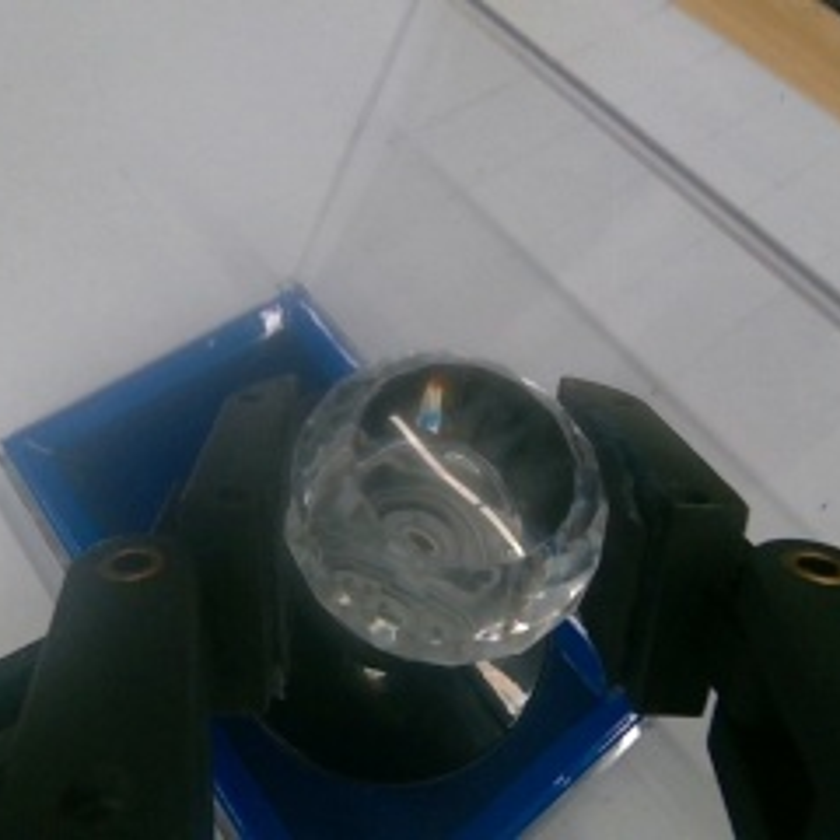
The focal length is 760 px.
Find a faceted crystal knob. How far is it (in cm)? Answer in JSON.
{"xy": [446, 491], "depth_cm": 8.8}
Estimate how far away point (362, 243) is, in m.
0.235
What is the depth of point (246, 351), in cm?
19.5
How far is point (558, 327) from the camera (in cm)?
22.7
